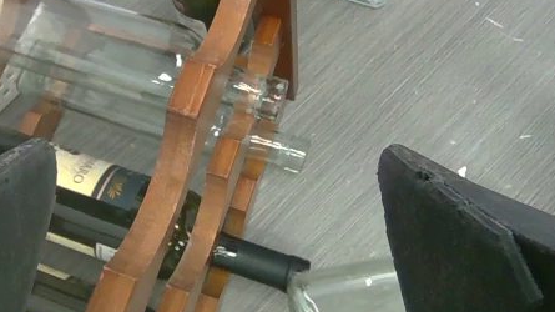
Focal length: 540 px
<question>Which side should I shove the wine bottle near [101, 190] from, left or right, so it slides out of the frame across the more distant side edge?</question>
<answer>Left.</answer>
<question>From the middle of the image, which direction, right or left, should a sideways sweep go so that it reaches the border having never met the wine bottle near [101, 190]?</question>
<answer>Right.</answer>
